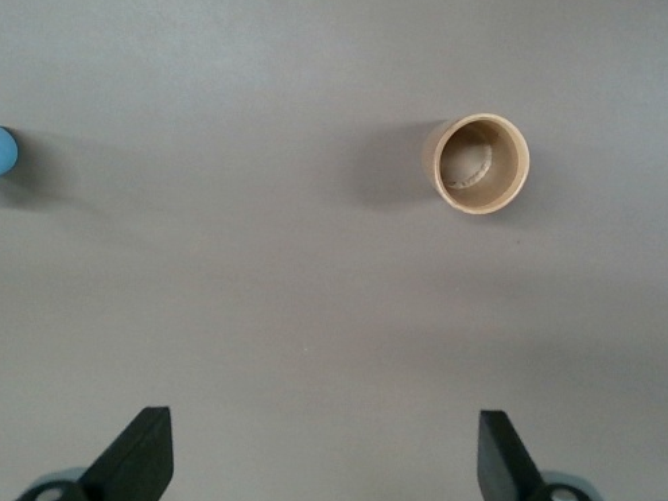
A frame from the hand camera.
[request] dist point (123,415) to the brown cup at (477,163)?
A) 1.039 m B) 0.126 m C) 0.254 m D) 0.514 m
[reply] D
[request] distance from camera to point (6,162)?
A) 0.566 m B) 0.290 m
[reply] A
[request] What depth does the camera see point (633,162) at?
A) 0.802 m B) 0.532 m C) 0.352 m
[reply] B
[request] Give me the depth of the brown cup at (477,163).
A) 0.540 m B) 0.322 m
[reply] A
